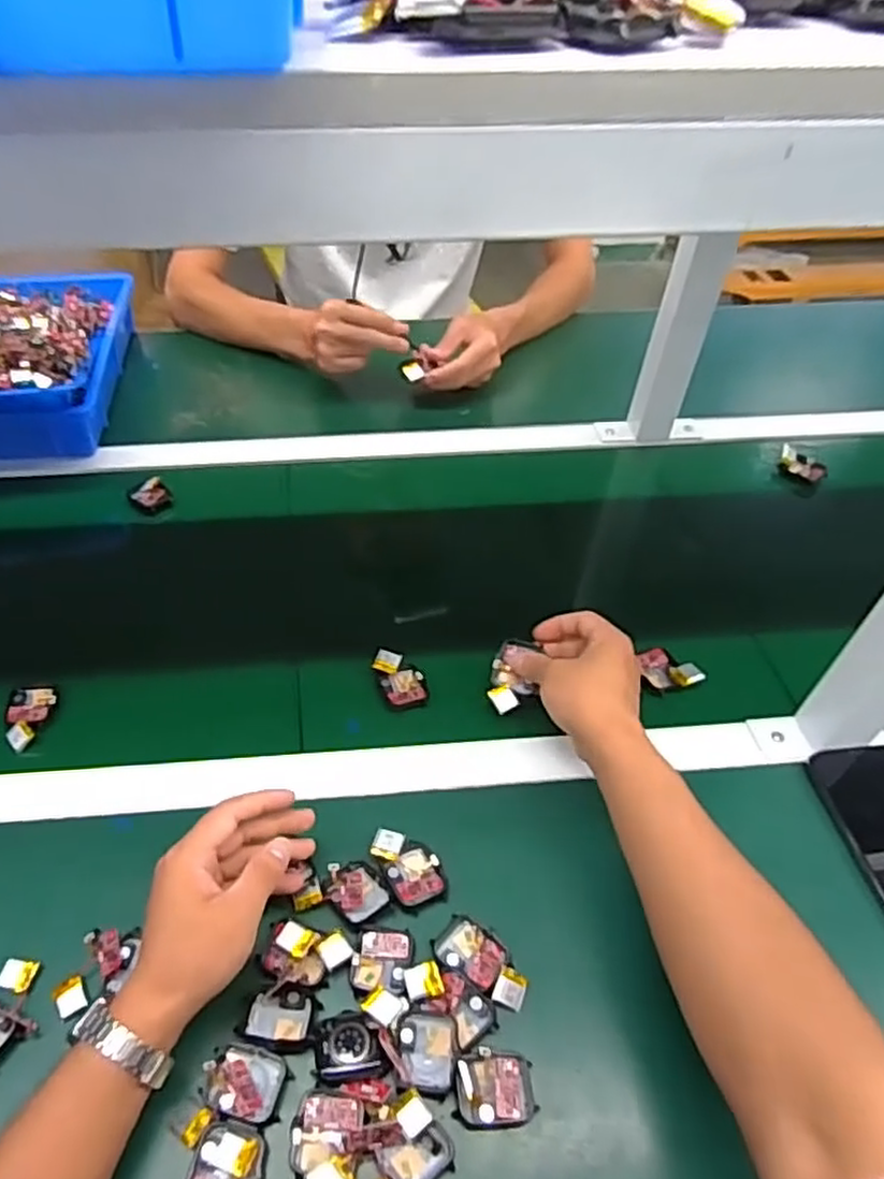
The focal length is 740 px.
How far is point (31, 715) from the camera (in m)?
0.590
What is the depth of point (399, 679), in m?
0.611
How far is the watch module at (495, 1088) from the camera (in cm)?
42.3
